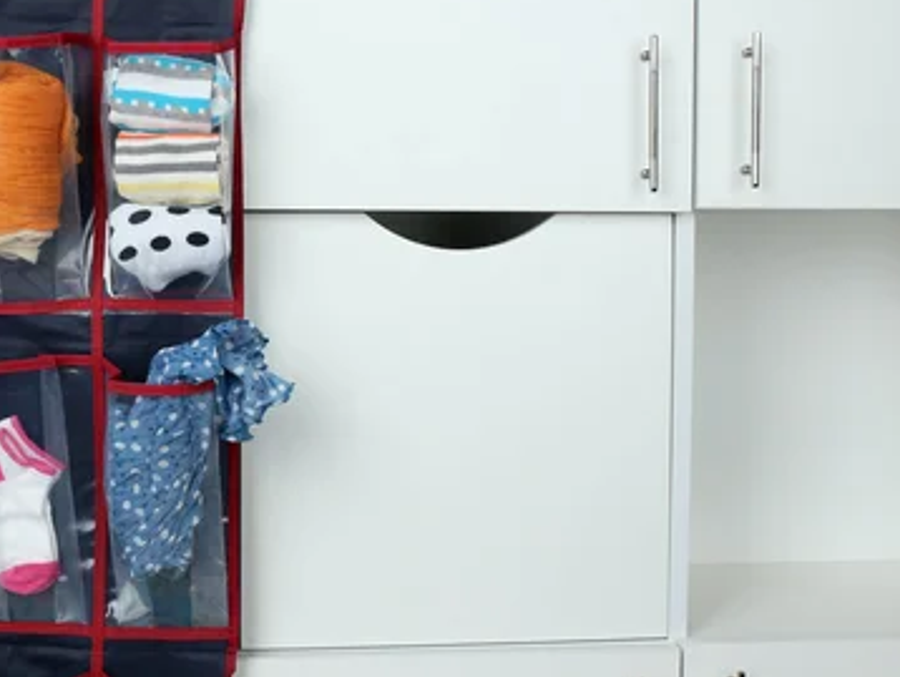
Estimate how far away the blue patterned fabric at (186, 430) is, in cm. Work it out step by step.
Endpoints: (249, 321), (113, 547)
Real size ≈ 30.3 cm
Size in the image = √((249 − 113)² + (547 − 321)²) = 264 px
Focal length ≈ 1240 px
Depth = focal length × real size / size in the image = 1240 × 30.3 / 264 = 142.3 cm
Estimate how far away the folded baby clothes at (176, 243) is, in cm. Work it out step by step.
Endpoints: (107, 246), (230, 246)
Real size ≈ 14.2 cm
Size in the image = 230 − 107 = 123 px
Depth = focal length × real size / size in the image = 1240 × 14.2 / 123 = 143.2 cm
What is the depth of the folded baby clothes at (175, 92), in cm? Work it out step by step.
Endpoints: (106, 92), (230, 92)
Real size ≈ 14.4 cm
Size in the image = 230 − 106 = 124 px
Depth = focal length × real size / size in the image = 1240 × 14.4 / 124 = 144.0 cm
